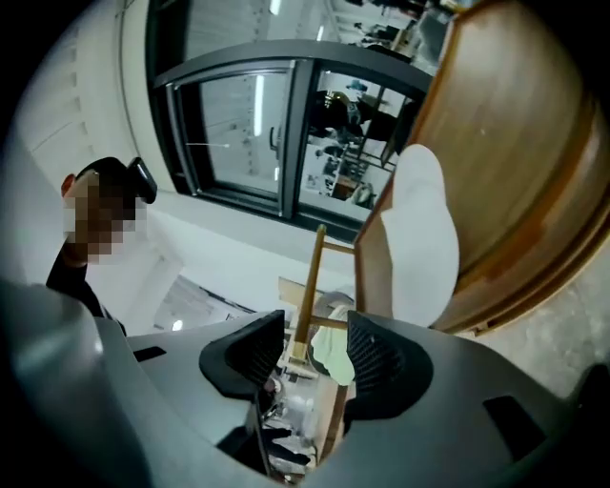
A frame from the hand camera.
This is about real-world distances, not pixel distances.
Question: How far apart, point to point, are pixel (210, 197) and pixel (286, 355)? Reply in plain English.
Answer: Estimated: 181.4 cm.

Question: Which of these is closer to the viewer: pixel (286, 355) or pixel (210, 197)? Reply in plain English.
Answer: Pixel (210, 197) is nearer the lens.

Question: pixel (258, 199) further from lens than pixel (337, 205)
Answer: No.

